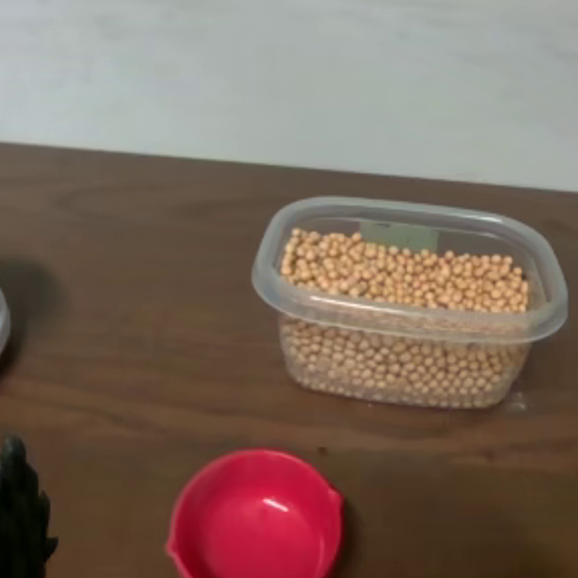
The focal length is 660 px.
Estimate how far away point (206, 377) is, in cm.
35.8
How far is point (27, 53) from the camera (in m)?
0.56
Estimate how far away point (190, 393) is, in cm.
34.7
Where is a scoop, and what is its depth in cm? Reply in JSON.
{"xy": [254, 532], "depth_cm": 26.4}
